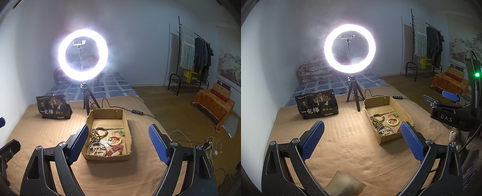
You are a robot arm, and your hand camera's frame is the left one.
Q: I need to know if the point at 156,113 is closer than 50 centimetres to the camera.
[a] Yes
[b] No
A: [b] No
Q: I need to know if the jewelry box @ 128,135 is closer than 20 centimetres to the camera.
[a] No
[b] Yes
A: [a] No
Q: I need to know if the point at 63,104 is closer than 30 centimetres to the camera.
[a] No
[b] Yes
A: [a] No
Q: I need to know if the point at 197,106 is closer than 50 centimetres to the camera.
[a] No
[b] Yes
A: [a] No
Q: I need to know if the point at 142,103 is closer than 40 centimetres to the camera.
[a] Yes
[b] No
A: [b] No
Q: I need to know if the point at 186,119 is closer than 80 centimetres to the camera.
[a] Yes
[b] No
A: [b] No
